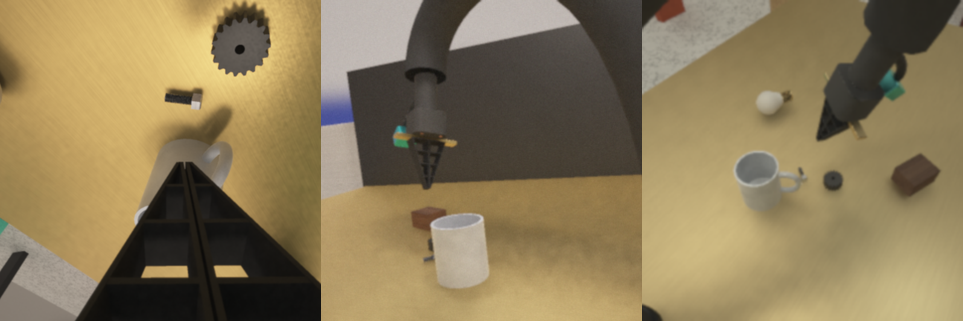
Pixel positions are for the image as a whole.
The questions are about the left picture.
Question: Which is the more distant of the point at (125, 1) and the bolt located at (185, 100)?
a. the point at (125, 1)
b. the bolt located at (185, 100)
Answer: b. the bolt located at (185, 100)

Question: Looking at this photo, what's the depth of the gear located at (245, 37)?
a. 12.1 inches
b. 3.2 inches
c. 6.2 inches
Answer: c. 6.2 inches

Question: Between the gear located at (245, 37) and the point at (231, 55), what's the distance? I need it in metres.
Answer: 0.014 metres

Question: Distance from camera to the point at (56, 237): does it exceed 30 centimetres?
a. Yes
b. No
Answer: a. Yes

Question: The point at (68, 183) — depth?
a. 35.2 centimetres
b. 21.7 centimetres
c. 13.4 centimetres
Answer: a. 35.2 centimetres

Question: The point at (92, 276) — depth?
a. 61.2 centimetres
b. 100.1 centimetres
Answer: a. 61.2 centimetres

